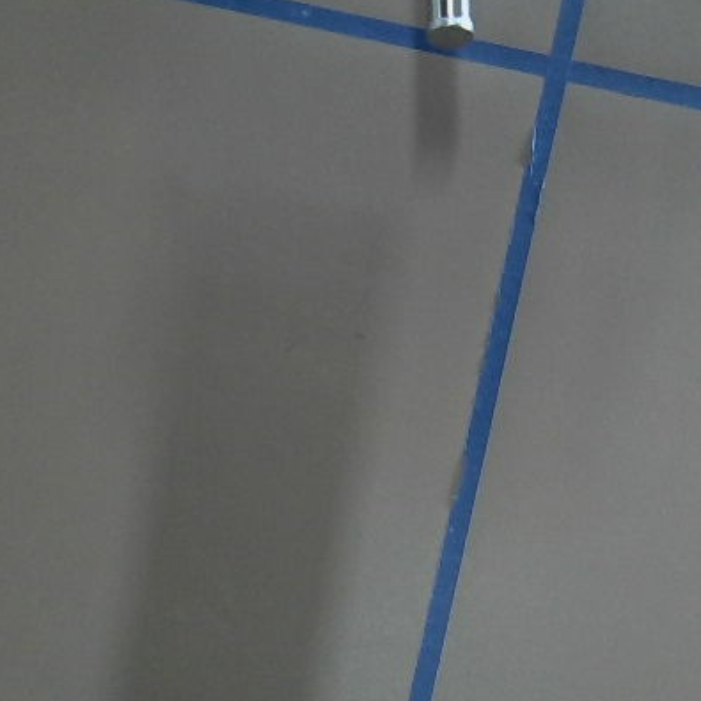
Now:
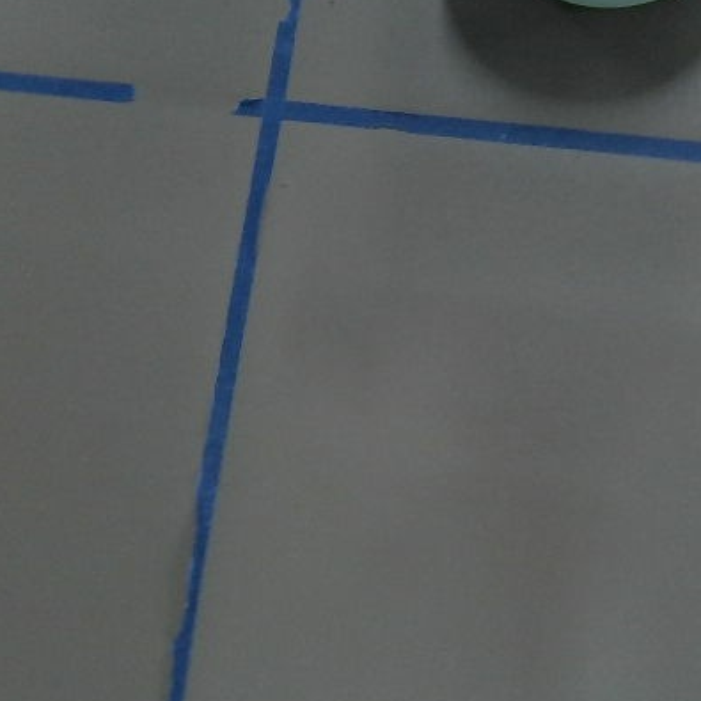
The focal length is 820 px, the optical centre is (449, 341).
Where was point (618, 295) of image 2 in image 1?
[40, 118]
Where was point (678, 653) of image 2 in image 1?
[58, 463]
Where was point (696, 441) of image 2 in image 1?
[98, 267]
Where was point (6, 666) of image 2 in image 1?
out of view
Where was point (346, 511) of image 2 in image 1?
out of view
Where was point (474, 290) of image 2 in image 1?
out of view
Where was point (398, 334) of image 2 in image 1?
out of view
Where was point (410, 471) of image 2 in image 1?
out of view
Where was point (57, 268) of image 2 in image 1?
out of view
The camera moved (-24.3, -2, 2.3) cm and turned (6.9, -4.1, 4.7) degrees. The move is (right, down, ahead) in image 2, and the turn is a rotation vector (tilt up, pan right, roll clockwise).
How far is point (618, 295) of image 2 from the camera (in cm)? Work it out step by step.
Same point in image 1: (40, 118)
Lens distortion: small
Corrected for the turn = (40, 118) rotated by (-6.9, 4.1, -4.7) degrees = (107, 256)
Parallax in x = 107 - 618 = -511 px
Pixels from centre = 107 - 449 = -342 px
Depth = (focal length × move right - pixels from centre × move ahead) / parallax = (820 × (-24.3) - (-342) × 2.3) / (-511) = (-19926 - (-786.6)) / (-511) = -19139.4 / (-511) = 37.5 cm
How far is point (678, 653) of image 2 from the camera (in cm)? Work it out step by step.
Same point in image 1: (58, 463)
Lens distortion: small
Corrected for the turn = (58, 463) rotated by (-6.9, 4.1, -4.7) degrees = (133, 590)
Parallax in x = 133 - 678 = -545 px
Pixels from centre = 133 - 449 = -316 px
Depth = (focal length × move right - pixels from centre × move ahead) / parallax = (820 × (-24.3) - (-316) × 2.3) / (-545) = (-19926 - (-726.8)) / (-545) = -19199.2 / (-545) = 35.2 cm
